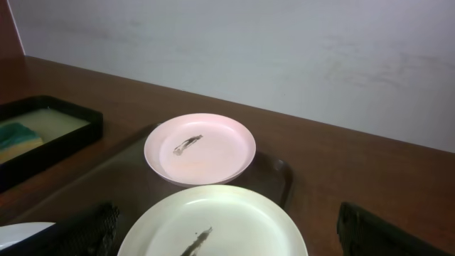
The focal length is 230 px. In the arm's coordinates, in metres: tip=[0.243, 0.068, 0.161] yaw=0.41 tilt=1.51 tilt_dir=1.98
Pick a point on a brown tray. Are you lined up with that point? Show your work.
Brown tray: pixel (121, 181)
Going straight down, the gripper lands: below the picture
Gap right in the picture ~ -0.143 m
Gap up in the picture ~ 0.195 m
Picture right, in the arm's axes = (cos(yaw), sin(yaw)) = (cos(0.41), sin(0.41)) = (0.917, 0.399)
Picture up, in the arm's axes = (-sin(yaw), cos(yaw)) = (-0.399, 0.917)
Move = gap right * picture right + gap up * picture up = -0.143 * (0.917, 0.399) + 0.195 * (-0.399, 0.917) = (-0.209, 0.122) m
Target = tip + move = (0.243, 0.068) + (-0.209, 0.122) = (0.034, 0.190) m
Distance to move = sqrt((-0.209)**2 + 0.122**2) = 0.242 m
Lined up (within 0.02 m)? 0.242 >= 0.02, so no
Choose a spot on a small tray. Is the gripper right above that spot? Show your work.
Small tray: pixel (19, 168)
Going straight down, the gripper lands: below the picture
Gap right in the picture ~ -0.276 m
Gap up in the picture ~ 0.183 m
Picture right, in the arm's axes = (cos(yaw), sin(yaw)) = (cos(0.41), sin(0.41)) = (0.917, 0.399)
Picture up, in the arm's axes = (-sin(yaw), cos(yaw)) = (-0.399, 0.917)
Move = gap right * picture right + gap up * picture up = -0.276 * (0.917, 0.399) + 0.183 * (-0.399, 0.917) = (-0.326, 0.058) m
Target = tip + move = (0.243, 0.068) + (-0.326, 0.058) = (-0.083, 0.126) m
Distance to move = sqrt((-0.326)**2 + 0.058**2) = 0.331 m
Lined up (within 0.02 m)? 0.331 >= 0.02, so no
